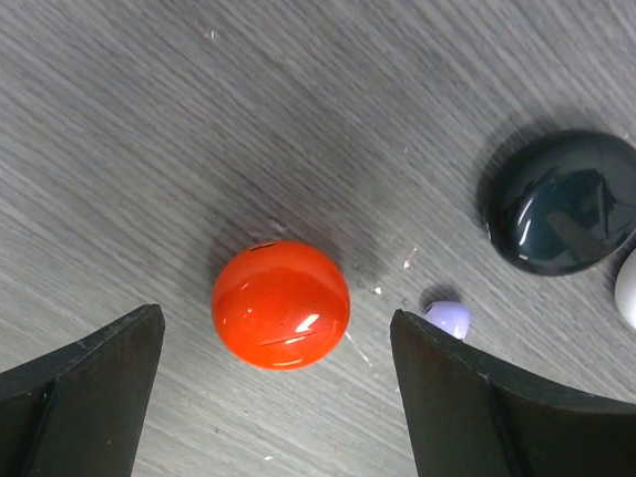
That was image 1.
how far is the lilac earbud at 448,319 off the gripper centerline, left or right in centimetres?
6.4 cm to the right.

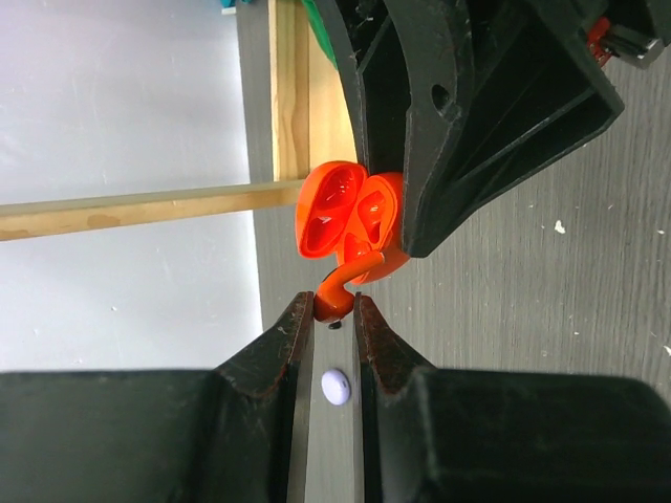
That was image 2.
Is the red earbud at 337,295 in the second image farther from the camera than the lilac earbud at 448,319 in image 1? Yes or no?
No.

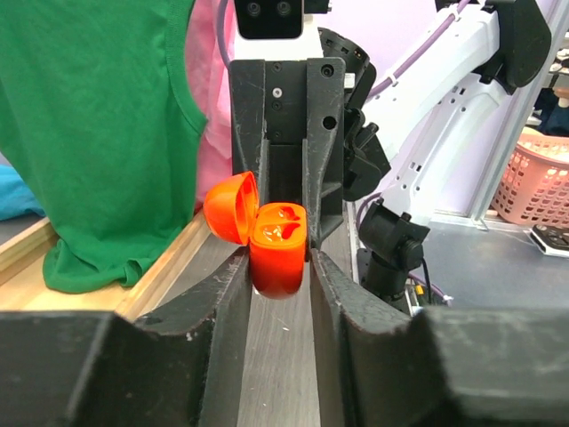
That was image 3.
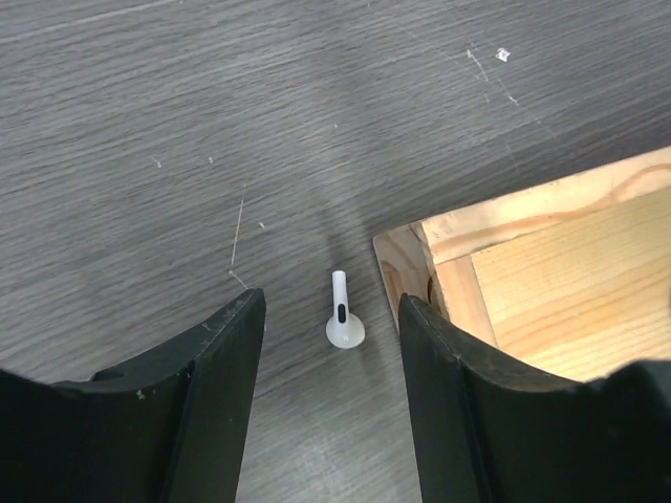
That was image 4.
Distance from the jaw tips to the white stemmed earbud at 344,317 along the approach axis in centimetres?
About 0.5 cm.

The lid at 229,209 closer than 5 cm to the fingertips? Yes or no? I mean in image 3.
Yes.

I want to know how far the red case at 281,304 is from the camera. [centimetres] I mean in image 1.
About 14.3 cm.

